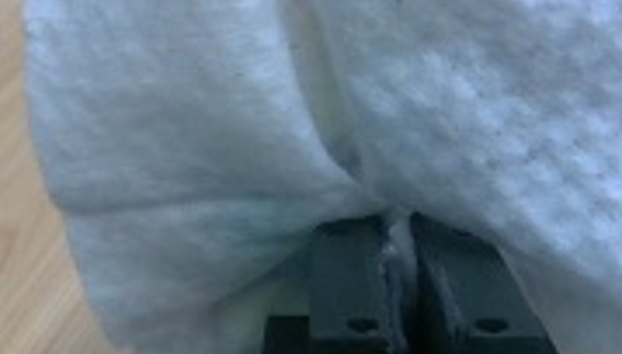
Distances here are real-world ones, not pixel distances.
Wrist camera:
Measured point to point, the spot at pixel (540, 248) and the spot at pixel (345, 234) are 25 millimeters apart.
The picture puts the spot at pixel (78, 50) at a depth of 100 millimeters.
In camera coordinates, the spot at pixel (373, 161) has a depth of 97 millimeters.
The range from the camera to the spot at pixel (547, 220) is 88 millimeters.
